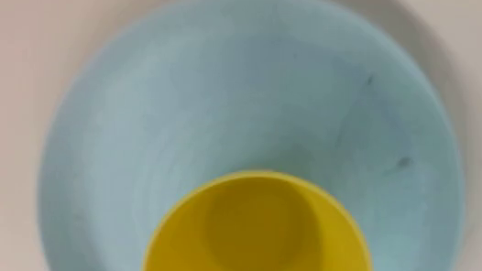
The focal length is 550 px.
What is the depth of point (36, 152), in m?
0.254
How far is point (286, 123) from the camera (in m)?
0.254
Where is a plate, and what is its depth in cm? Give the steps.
Pixel: (226, 82)
Opposite edges: (38, 198), (463, 198)
Apparent size = 463 − 38 = 425 px
Physical size ≈ 19.8 cm
Depth = focal length × physical size ÷ apparent size = 550 × 19.8 ÷ 425 = 25.6 cm
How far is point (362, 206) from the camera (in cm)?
26.7
